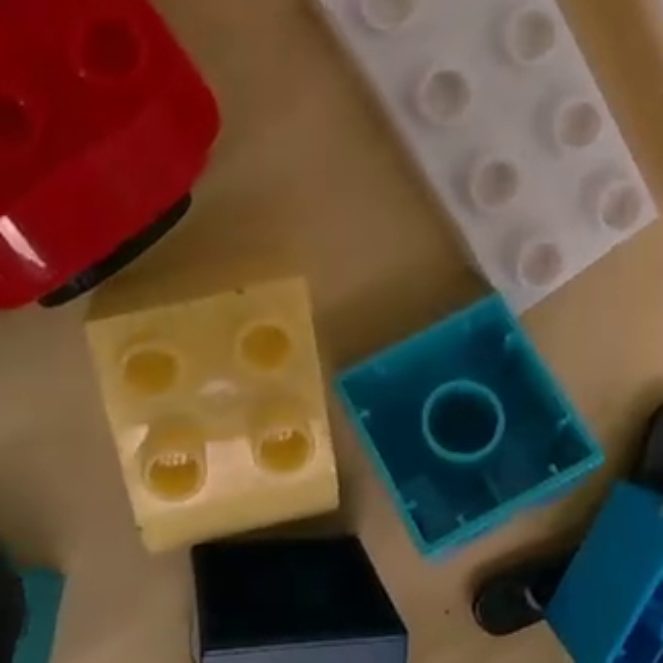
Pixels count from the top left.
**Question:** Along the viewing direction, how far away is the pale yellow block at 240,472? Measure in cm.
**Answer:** Approx. 12.4 cm.

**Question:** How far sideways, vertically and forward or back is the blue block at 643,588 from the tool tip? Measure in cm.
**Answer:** 5.3 cm to the right / 3.7 cm down / 3.2 cm forward.

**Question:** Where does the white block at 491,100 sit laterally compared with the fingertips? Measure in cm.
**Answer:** 2.4 cm to the right.

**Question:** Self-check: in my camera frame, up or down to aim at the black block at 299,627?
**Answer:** Down.

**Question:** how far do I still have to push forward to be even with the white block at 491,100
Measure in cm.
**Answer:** Approx. 5.9 cm.

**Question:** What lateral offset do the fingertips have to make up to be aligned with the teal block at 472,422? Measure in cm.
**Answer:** 2.1 cm to the right.

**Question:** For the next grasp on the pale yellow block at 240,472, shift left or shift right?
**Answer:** Left.

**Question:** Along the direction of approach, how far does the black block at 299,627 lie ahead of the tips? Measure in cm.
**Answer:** Approx. 1.9 cm.

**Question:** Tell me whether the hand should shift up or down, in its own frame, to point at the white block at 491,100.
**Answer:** Up.

